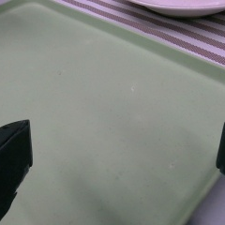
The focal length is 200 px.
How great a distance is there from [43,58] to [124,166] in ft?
0.523

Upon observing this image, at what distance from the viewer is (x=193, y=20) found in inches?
10.12

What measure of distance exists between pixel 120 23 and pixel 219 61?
13.1cm

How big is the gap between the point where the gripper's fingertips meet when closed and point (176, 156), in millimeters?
53

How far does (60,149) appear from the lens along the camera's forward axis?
0.152 meters

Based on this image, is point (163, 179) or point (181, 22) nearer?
point (163, 179)

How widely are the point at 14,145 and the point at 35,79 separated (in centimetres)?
15.5

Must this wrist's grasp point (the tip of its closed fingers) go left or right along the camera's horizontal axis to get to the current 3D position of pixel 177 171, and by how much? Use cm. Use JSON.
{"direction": "right", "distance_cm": 3.8}

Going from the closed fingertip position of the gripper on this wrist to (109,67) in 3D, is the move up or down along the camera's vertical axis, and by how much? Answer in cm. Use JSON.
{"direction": "up", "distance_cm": 5.2}

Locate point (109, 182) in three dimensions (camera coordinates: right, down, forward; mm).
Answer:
(-2, 45, 133)

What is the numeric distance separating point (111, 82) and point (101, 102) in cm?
2.6

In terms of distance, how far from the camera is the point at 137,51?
0.719 feet

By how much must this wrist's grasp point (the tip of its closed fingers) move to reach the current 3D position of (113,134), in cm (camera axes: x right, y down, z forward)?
(-0.3, 1.0, 4.3)

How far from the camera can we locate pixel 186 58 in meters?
0.193

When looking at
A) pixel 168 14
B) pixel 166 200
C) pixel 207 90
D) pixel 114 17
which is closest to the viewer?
pixel 166 200

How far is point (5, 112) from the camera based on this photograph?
0.595 feet

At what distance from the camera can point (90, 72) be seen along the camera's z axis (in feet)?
0.673

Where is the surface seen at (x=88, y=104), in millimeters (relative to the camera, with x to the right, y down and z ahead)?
(-21, -7, 178)

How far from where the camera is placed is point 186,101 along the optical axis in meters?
0.169

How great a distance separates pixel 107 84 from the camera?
7.53 inches

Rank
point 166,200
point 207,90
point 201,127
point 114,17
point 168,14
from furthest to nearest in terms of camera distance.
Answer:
point 114,17 > point 168,14 > point 207,90 > point 201,127 > point 166,200

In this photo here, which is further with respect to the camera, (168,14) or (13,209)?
(168,14)

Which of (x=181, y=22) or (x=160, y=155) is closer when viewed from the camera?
(x=160, y=155)

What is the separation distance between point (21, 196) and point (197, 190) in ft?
0.365

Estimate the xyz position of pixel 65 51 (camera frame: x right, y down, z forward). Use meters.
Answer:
(-0.054, -0.071, 0.234)

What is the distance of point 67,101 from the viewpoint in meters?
0.182

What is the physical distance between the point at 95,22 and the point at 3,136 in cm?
22.6
